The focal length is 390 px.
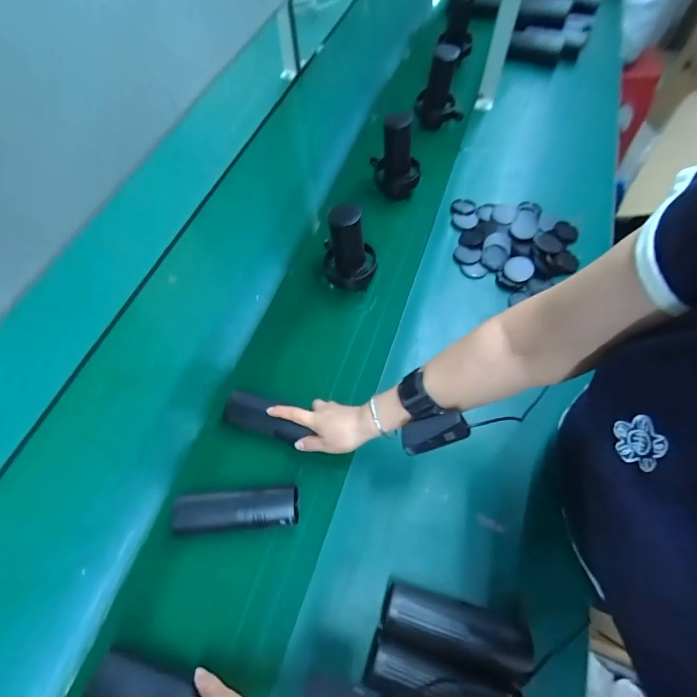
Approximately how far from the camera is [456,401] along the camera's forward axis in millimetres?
421

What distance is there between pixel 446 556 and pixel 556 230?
0.666m

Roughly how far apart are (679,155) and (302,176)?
107.5cm

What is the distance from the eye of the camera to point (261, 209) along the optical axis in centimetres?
136.1

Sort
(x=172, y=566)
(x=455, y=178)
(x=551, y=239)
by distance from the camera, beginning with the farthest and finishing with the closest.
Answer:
(x=455, y=178) → (x=551, y=239) → (x=172, y=566)

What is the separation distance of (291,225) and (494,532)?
48.34 inches

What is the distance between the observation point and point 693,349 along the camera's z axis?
21.9cm

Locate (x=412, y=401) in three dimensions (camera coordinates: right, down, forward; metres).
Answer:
(0.072, 0.060, 0.437)

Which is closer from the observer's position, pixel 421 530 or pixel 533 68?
pixel 421 530

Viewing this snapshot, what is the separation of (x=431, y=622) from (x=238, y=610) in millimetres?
254

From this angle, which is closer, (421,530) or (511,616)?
(511,616)

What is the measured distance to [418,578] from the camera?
514 millimetres

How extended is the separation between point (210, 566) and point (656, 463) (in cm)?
53.9

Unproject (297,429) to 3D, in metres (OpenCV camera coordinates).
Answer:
(-0.073, 0.116, 0.557)

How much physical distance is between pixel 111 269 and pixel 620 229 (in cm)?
119.5

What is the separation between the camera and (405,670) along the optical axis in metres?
0.428

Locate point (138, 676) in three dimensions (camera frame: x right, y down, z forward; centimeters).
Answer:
(-24.4, 38.0, 44.8)

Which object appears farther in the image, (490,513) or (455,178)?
(455,178)

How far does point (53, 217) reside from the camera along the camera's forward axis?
64.2cm

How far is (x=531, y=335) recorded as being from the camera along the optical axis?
1.195 feet

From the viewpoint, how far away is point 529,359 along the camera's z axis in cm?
37.1

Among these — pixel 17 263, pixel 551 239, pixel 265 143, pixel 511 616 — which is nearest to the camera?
pixel 511 616

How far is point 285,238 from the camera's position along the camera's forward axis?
4.900 ft
